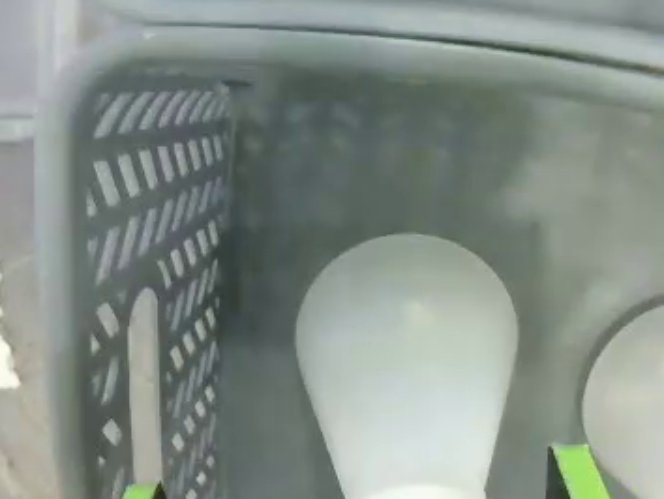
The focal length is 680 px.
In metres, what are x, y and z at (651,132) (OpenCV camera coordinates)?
(0.120, -0.045, 0.235)

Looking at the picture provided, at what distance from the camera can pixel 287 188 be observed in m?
0.253

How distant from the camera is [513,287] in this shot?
255mm

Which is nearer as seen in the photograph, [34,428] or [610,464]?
[610,464]

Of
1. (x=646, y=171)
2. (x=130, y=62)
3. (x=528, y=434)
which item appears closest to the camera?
(x=130, y=62)

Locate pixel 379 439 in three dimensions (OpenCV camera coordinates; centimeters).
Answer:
(1.2, 4.7, 16.4)

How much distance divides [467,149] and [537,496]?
0.156 m

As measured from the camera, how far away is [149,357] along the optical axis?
193mm

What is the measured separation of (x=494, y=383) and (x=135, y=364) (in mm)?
108

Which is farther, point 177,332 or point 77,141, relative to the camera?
point 177,332

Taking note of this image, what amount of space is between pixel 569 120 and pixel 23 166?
3.728 feet

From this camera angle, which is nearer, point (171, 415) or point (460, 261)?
point (171, 415)

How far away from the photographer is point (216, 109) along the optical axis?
8.89 inches

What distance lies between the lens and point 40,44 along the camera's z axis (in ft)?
3.603

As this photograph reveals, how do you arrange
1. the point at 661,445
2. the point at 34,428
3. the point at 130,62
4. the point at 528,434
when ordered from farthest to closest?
the point at 34,428 > the point at 528,434 > the point at 661,445 > the point at 130,62

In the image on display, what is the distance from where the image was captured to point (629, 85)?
119 mm

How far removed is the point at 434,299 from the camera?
21.6 cm

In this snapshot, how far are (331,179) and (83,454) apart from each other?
5.35 inches

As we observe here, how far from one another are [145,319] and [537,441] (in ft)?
0.575

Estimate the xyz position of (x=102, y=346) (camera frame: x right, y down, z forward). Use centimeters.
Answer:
(-5.7, 2.4, 16.1)

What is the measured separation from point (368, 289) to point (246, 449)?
107 millimetres

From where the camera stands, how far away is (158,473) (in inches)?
8.27

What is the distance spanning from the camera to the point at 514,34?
0.385ft
